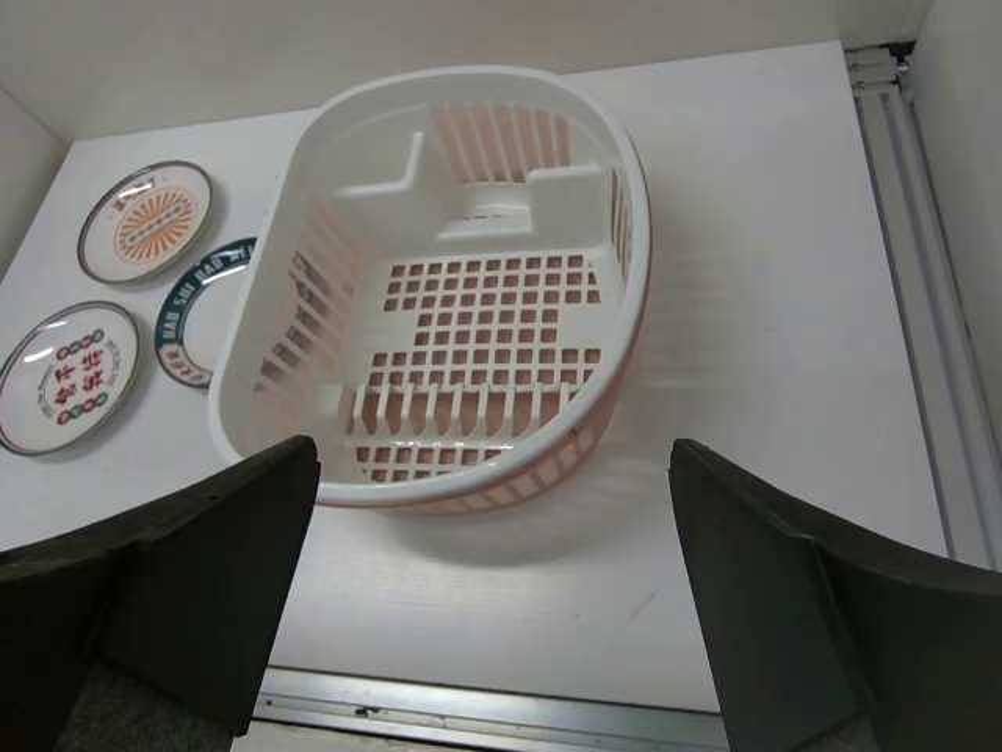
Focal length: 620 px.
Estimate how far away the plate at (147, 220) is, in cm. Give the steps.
True span ~ 19.9 cm
Edge pixels: (88, 273), (202, 170)
Span in the image = sqrt((202 - 88)**2 + (273 - 170)**2) = 154 px
Depth = focal length * true span / span in the image = 620 * 19.9 / 154 = 80.1 cm
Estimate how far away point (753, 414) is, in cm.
53.6
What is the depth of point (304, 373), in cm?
56.4
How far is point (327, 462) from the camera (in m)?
0.573
